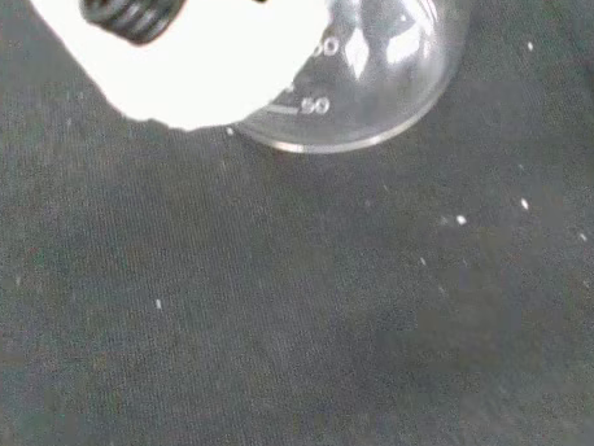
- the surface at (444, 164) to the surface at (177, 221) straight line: 6 centimeters
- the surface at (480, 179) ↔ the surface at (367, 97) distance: 3 centimeters
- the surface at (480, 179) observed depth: 18 centimeters
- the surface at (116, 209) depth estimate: 18 centimeters
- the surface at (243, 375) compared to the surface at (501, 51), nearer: The surface at (243, 375)
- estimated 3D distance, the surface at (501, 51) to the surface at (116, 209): 10 centimeters
